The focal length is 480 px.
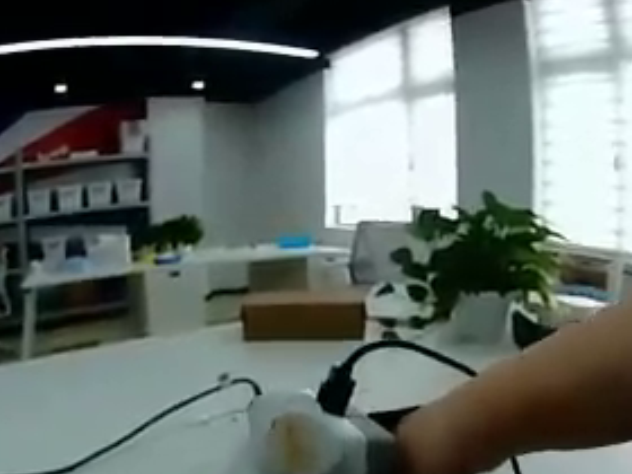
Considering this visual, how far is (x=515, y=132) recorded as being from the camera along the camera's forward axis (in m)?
2.755

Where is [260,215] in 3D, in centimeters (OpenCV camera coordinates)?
(-70.1, -28.6, 608.2)

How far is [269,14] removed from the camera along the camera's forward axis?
4.186m

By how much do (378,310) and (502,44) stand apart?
2474 millimetres

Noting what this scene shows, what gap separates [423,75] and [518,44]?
38.79 inches

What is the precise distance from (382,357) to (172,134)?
210.98 inches

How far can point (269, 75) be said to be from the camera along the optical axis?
5.784 m

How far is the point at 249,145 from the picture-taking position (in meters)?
6.222

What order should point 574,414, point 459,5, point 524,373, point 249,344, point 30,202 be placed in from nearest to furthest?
point 574,414, point 524,373, point 249,344, point 459,5, point 30,202

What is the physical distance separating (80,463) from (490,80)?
10.194 feet

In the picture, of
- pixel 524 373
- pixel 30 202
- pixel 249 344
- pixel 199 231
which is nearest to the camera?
pixel 524 373

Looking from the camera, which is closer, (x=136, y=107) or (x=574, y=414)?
(x=574, y=414)

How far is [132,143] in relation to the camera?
5.498 m

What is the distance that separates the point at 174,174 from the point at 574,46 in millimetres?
4647

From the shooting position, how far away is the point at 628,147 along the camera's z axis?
2121mm

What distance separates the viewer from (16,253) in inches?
189.38

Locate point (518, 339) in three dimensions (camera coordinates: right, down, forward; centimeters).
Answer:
(48.6, 22.7, 105.2)

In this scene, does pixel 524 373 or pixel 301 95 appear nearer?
pixel 524 373

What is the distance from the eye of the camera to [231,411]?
0.707 m

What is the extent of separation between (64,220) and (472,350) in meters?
5.256

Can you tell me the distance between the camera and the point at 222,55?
5454 millimetres

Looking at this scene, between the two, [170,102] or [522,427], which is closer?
[522,427]

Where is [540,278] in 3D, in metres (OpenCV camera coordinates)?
(0.537, 0.077, 1.056)
